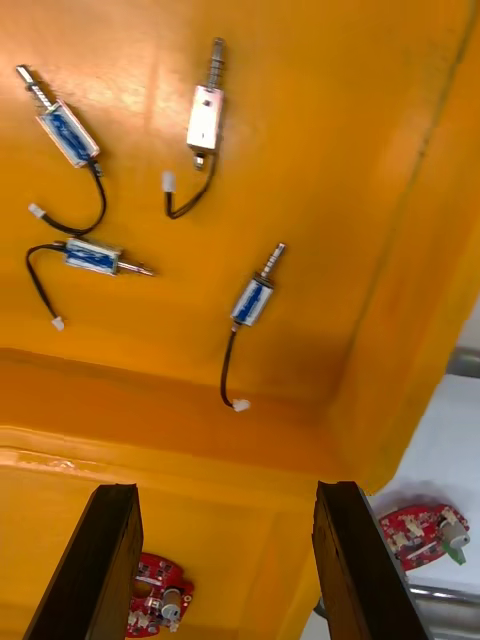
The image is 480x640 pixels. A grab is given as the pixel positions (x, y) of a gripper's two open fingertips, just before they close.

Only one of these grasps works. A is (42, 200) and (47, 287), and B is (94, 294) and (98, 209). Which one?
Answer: B

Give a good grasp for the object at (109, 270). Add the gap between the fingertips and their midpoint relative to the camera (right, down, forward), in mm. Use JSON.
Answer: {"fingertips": [[92, 282], [100, 222]], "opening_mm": 38, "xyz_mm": [-80, -34, 234]}

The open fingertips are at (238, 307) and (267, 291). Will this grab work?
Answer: No

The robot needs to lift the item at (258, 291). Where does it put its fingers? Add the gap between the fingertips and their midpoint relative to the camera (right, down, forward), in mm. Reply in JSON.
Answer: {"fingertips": [[233, 268], [285, 294]], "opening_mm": 36, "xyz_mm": [18, -18, 241]}

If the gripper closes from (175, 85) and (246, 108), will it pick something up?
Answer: Yes

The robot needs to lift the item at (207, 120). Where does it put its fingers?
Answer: [[174, 99], [242, 117]]

